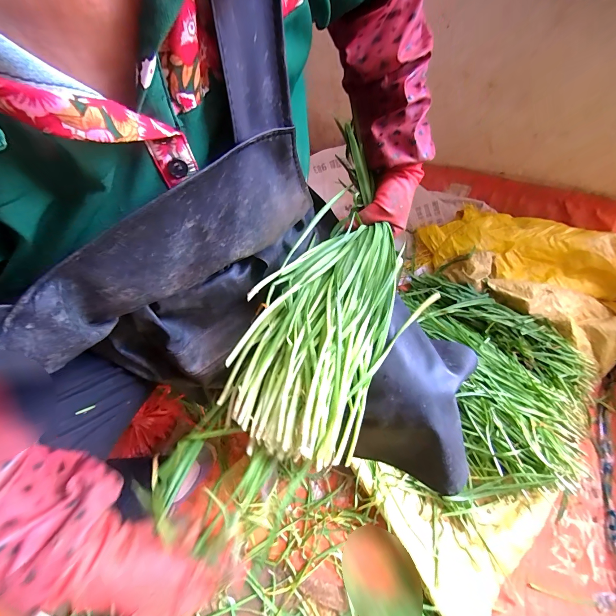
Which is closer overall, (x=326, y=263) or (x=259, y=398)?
(x=259, y=398)

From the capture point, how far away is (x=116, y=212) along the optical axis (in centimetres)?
18.7

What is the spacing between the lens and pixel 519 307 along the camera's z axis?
75.0 cm

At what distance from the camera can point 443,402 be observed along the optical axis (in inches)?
12.78

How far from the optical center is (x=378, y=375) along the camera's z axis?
1.117 ft

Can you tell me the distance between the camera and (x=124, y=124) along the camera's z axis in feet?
0.465

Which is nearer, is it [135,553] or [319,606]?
[135,553]

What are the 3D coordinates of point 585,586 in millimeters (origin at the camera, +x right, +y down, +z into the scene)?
(571, 572, 587)

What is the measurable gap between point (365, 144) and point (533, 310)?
26.40 inches

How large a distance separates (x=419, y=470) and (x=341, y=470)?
1.011ft

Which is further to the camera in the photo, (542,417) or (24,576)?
(542,417)

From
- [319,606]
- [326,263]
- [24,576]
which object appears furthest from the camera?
[319,606]

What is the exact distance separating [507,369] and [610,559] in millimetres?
425

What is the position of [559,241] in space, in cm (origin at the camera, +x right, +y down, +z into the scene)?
(68.4, -18.1, 77.9)

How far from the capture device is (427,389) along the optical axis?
32.3 centimetres

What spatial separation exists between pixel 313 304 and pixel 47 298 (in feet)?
0.726

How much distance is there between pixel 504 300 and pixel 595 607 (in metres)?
0.649

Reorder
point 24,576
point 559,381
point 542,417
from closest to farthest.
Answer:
point 24,576 < point 542,417 < point 559,381

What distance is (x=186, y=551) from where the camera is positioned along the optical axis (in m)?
0.259

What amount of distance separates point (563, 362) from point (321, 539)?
0.710 meters

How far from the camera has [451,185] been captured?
3.019ft

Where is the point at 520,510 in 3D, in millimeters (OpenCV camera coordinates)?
(464, 441, 623)

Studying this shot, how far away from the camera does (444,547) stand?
59.0 centimetres
